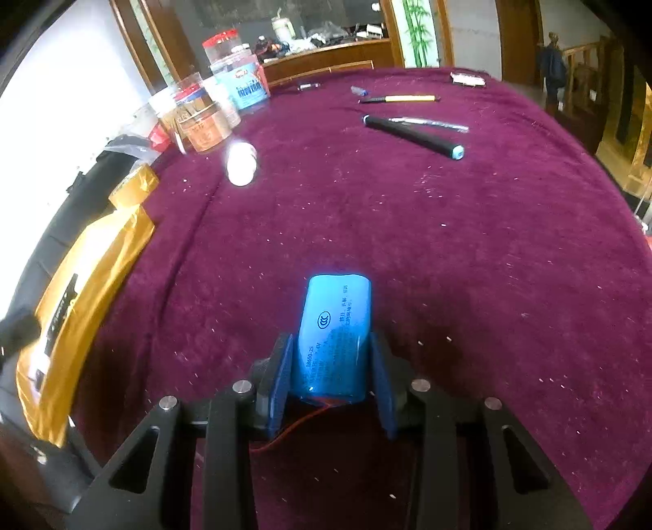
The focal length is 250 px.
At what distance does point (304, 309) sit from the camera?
0.420ft

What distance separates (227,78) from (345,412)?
0.606 metres

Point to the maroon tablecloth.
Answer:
[448,245]

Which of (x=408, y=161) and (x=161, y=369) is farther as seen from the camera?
(x=408, y=161)

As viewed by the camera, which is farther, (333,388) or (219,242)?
(219,242)

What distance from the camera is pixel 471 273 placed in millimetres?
134

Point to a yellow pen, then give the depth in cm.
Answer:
(401, 99), 32.5 cm

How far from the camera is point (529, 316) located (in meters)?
0.108

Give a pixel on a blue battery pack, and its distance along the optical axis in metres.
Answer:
(335, 338), 0.113 metres

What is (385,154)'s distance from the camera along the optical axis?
0.758 feet

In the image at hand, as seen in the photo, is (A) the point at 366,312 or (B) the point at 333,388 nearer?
(B) the point at 333,388

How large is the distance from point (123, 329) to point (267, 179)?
0.219 metres

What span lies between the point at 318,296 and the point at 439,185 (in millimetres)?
143

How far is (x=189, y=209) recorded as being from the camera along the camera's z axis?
0.879 ft

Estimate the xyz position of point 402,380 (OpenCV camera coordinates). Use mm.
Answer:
(26, 37, 79)

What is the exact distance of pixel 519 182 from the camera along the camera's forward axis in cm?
16.7

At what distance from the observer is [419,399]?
6.9 cm

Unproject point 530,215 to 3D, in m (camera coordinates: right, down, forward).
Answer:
(0.162, -0.048, 0.145)

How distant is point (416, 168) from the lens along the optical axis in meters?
0.207

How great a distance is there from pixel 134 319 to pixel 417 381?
239mm
